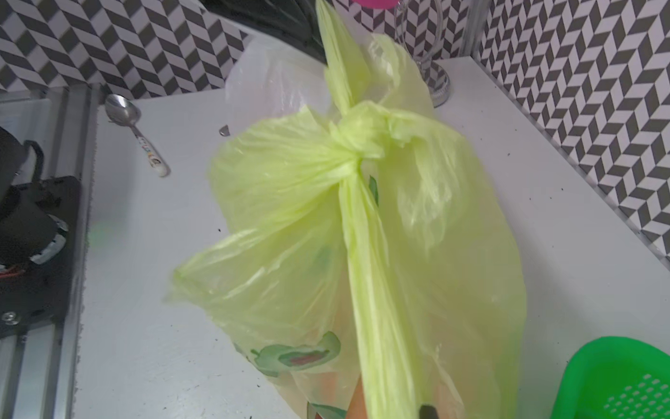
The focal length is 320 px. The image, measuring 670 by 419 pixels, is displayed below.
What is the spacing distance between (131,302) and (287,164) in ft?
1.156

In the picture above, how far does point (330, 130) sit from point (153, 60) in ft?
2.078

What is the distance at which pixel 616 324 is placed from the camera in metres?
0.344

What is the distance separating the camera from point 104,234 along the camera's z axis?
1.444 ft

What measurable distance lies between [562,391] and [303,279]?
264 mm

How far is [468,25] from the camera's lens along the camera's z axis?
2.394 ft

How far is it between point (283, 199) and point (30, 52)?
677 mm

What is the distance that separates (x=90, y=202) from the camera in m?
0.472

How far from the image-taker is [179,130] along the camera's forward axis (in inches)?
22.16

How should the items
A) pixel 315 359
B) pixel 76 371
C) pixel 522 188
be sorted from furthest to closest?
pixel 522 188 > pixel 76 371 > pixel 315 359

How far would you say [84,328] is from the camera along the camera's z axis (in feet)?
1.207

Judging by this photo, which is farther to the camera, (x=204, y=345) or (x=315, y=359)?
(x=204, y=345)

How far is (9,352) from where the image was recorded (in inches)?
13.99

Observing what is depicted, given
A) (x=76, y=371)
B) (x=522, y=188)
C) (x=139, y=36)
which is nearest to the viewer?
(x=76, y=371)

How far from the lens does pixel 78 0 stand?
1.846 ft

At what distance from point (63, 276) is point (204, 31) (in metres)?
0.415

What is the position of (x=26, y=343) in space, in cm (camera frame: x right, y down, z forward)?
(-29.5, 12.5, 36.0)

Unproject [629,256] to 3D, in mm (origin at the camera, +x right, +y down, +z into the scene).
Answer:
(432, 63, 397)

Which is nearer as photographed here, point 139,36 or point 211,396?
point 211,396

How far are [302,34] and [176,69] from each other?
54.9 centimetres

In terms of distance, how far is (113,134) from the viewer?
1.829ft

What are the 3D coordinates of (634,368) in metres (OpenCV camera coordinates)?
(0.259, 0.128, 0.226)
